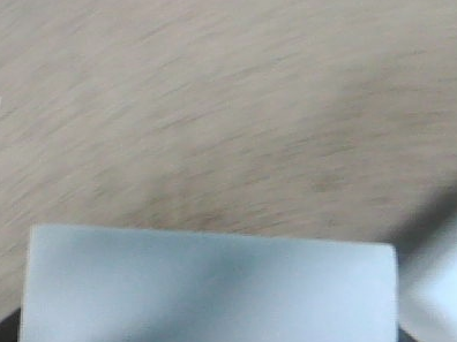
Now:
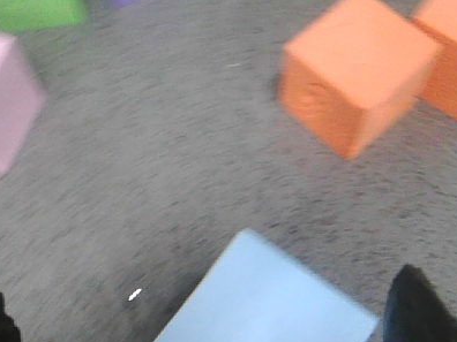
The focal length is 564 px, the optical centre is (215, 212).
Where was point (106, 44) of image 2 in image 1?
out of view
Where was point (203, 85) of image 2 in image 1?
out of view
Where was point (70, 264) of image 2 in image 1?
[251, 115]
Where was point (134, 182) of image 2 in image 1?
[344, 17]
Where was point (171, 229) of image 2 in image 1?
[391, 89]
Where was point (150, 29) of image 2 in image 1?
out of view
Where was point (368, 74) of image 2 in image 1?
out of view
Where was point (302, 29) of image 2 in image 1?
out of view
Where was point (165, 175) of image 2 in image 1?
[389, 13]
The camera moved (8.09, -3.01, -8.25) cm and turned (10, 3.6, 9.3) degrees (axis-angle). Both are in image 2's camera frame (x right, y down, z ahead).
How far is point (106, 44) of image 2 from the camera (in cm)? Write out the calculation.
Same point in image 1: out of view, so can't triangulate
Depth ≈ 39.6 cm
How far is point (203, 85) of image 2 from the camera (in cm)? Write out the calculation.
Same point in image 1: out of view, so can't triangulate
Depth ≈ 38.0 cm
